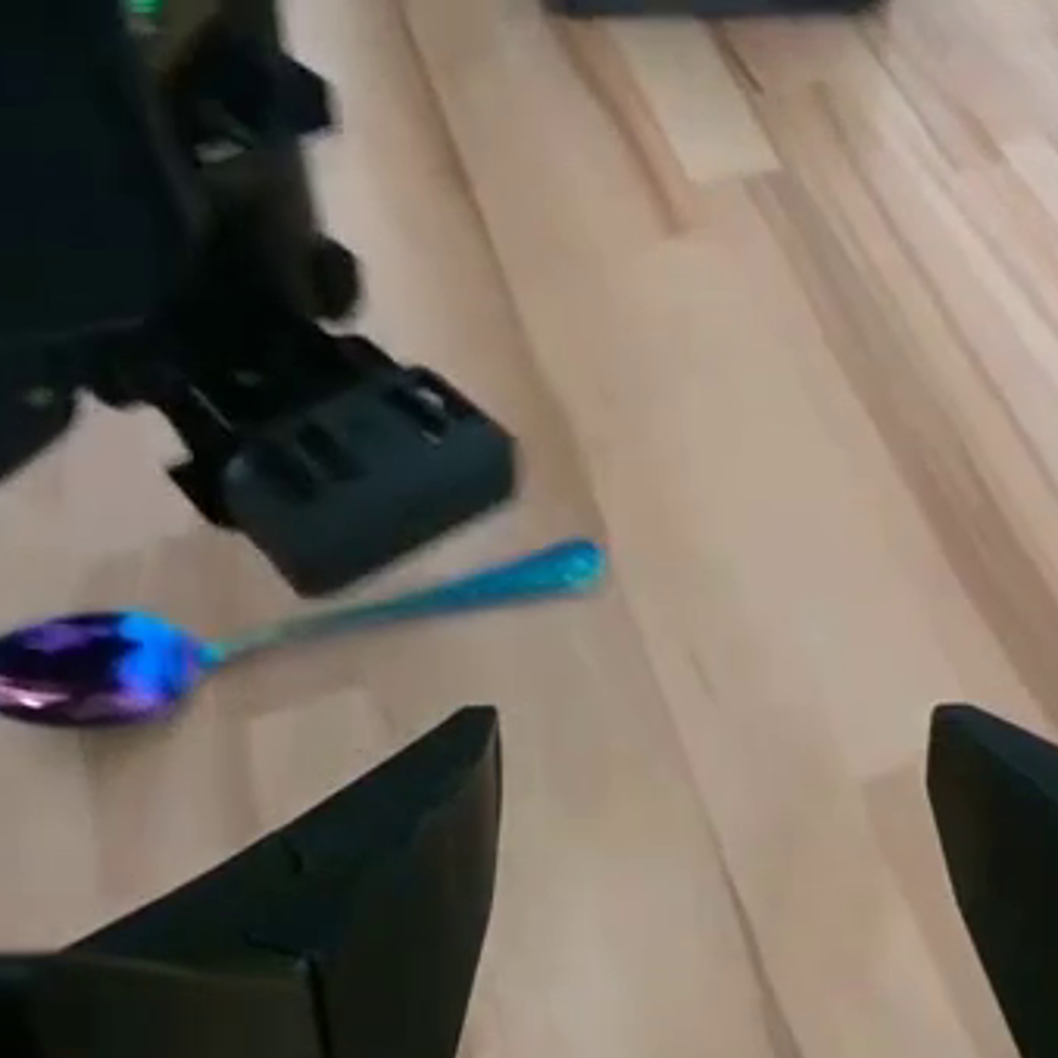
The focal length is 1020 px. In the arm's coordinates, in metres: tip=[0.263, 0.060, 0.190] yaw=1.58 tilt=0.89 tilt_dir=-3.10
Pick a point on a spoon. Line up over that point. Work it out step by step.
Spoon: pixel (98, 663)
Going straight down, the gripper lands at: (704, 997)
Gap right in the image: about -0.186 m
Gap up in the image: about 0.094 m
Image right, in the arm's axes = (cos(yaw), sin(yaw)) = (cos(1.58), sin(1.58)) = (-0.009, 1.000)
Image up, in the arm's axes = (-sin(yaw), cos(yaw)) = (-1.000, -0.009)
Move = gap right * image right + gap up * image up = -0.186 * (-0.009, 1.000) + 0.094 * (-1.000, -0.009) = (-0.092, -0.187) m
New position = tip + move = (0.263, 0.060) + (-0.092, -0.187) = (0.171, -0.127) m
Length of the move = sqrt((-0.092)^2 + (-0.187)^2) = 0.208 m
Lined up to begin with (within 0.02 m)? 0.208 >= 0.02, so no
